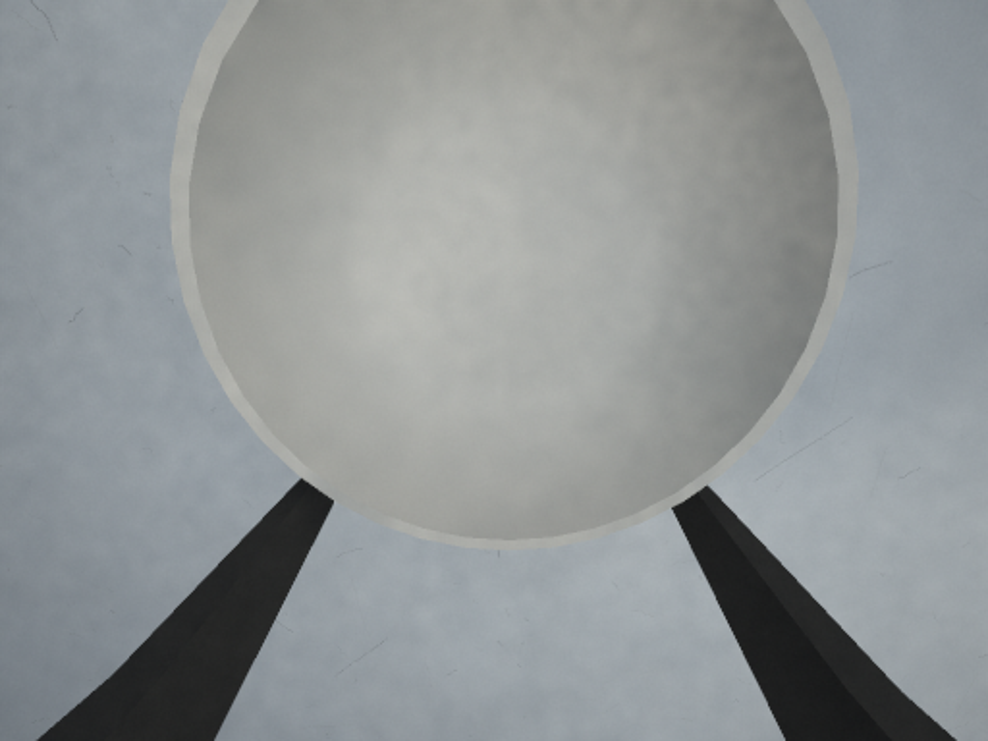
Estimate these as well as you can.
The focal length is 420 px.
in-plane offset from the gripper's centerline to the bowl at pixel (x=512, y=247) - 2 mm to the right; 59 mm up
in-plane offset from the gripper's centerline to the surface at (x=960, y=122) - 94 mm to the right; 84 mm up
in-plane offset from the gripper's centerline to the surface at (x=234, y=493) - 78 mm to the left; 11 mm down
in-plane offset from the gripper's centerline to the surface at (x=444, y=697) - 21 mm to the left; 105 mm down
